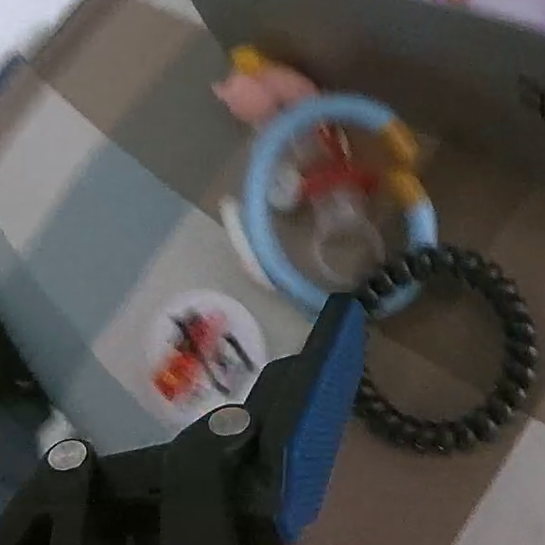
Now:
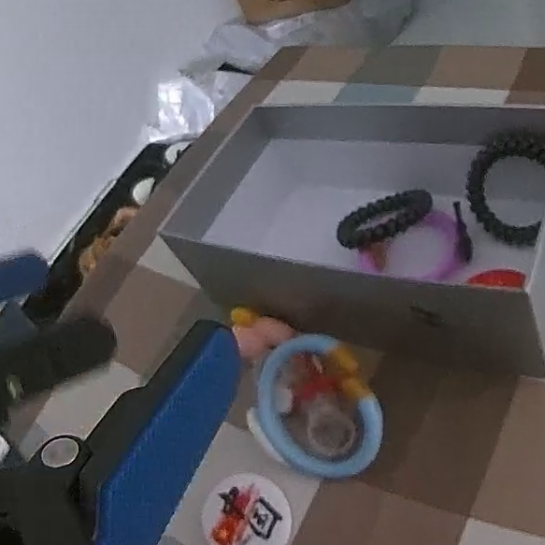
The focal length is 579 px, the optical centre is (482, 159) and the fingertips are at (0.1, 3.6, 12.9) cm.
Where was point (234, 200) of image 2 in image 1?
out of view
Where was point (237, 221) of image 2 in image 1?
out of view
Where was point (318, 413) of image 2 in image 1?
[333, 219]
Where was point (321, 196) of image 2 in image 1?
out of view
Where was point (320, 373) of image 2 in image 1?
[346, 159]
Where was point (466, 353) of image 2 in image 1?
out of view
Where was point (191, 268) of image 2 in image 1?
out of view
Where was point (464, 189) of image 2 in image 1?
out of view
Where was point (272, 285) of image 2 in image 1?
[304, 22]
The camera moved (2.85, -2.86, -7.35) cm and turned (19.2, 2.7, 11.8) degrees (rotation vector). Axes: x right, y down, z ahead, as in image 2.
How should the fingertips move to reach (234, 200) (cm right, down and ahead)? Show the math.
Same point in image 1: out of view, so can't triangulate
Depth ≈ 28.5 cm
Right of the camera ≈ -13.1 cm
Down from the camera ≈ 2.2 cm
From the fingertips = (right, down, depth) - fingertips = (-13.1, 2.2, 28.5) - (0.1, 3.6, 12.9) = (-13.2, -1.4, 15.6) cm
Would the fingertips close on that exact spot? no
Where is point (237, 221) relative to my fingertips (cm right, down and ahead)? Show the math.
Same point in image 1: out of view, so can't triangulate
Depth ≈ 28.8 cm
Right of the camera ≈ -13.1 cm
Down from the camera ≈ 3.3 cm
From the fingertips = (right, down, depth) - fingertips = (-13.1, 3.3, 28.8) - (0.1, 3.6, 12.9) = (-13.2, -0.3, 15.9) cm
Would the fingertips close on that exact spot? no
